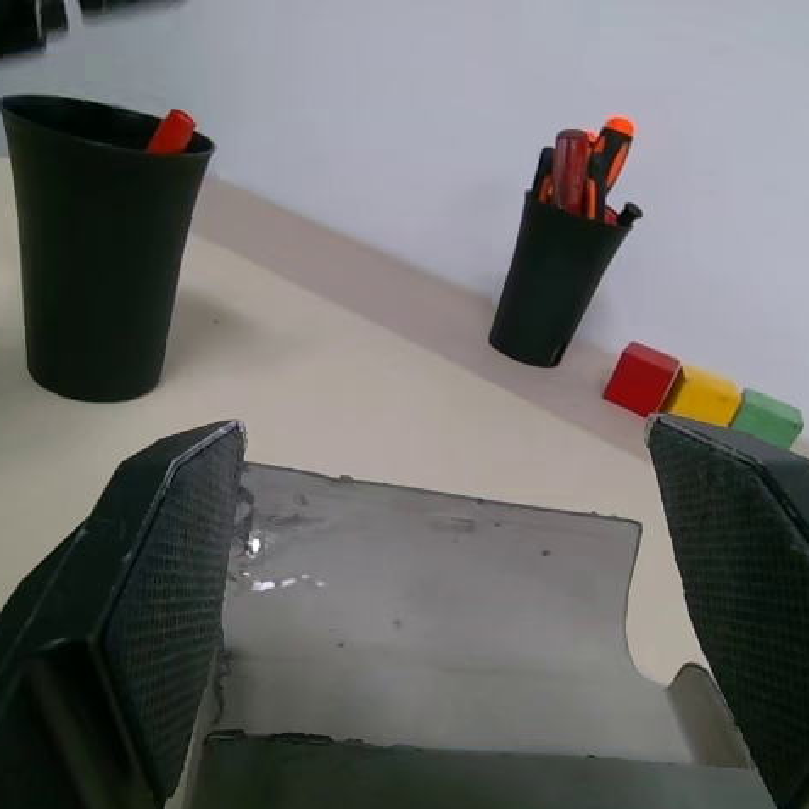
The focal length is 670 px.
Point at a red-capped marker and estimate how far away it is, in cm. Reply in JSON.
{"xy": [172, 129], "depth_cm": 26.2}
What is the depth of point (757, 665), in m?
0.072
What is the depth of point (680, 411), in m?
0.465
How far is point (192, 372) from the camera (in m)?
0.349
